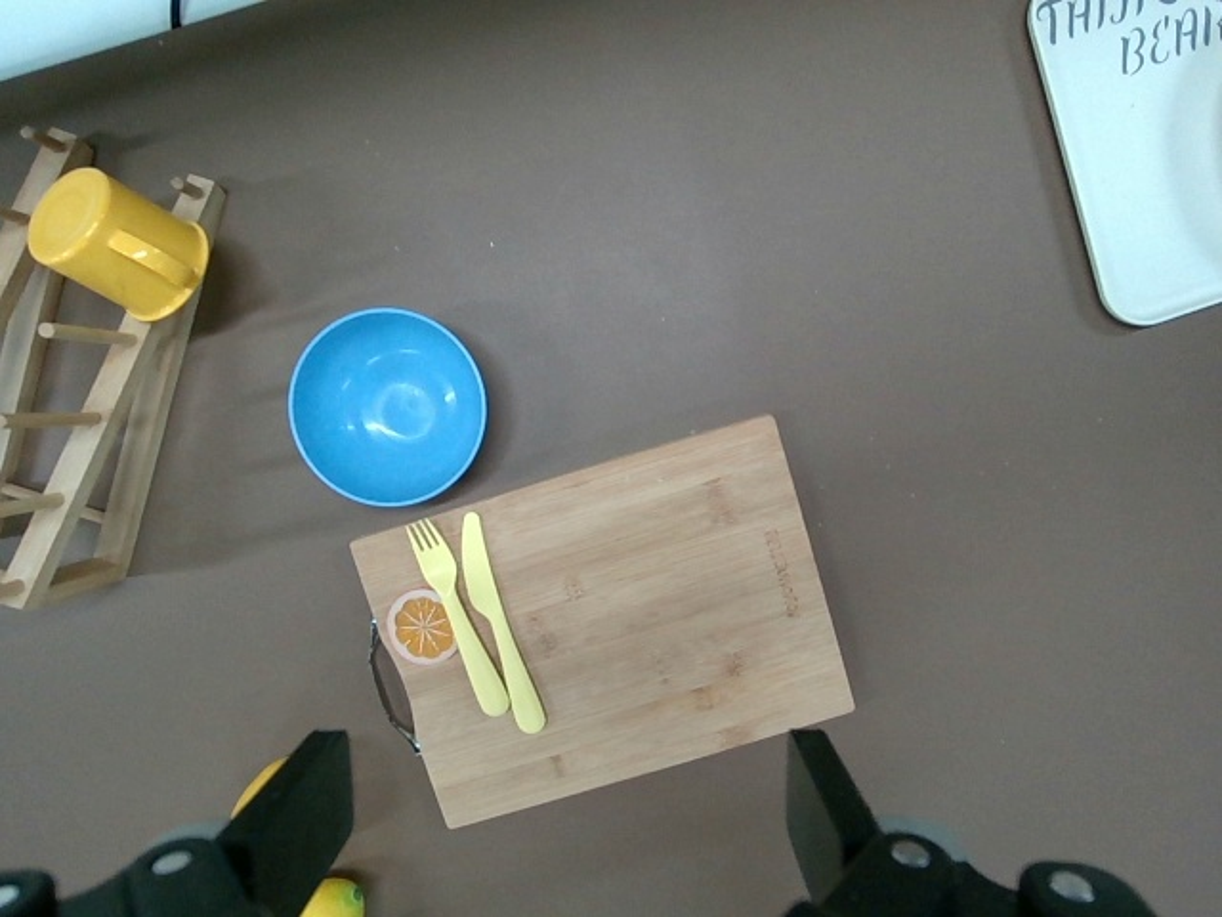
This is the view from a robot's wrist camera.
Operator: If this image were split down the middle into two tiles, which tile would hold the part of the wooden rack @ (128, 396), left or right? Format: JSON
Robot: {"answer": "left"}
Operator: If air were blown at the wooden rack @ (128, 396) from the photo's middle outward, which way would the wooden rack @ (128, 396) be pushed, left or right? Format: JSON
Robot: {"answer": "left"}
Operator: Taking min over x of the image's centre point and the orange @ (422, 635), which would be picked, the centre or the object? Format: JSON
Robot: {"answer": "the object"}
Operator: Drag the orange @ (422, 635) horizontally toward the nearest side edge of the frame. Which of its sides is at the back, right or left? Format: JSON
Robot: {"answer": "right"}
